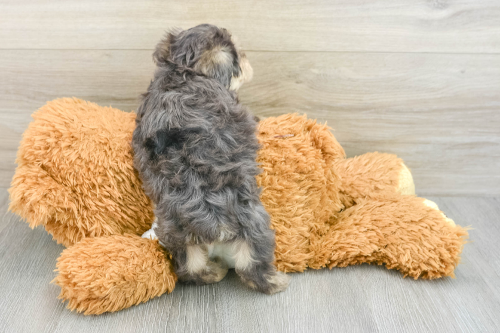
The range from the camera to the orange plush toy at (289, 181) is 60 cm.
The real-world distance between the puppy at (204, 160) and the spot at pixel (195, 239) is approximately 8 cm.
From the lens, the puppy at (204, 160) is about 55 cm away.
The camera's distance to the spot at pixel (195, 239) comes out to 55 cm.
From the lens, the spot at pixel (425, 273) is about 61 cm away.
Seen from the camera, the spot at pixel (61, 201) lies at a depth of 59 cm.
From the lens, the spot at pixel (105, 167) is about 60 cm away.
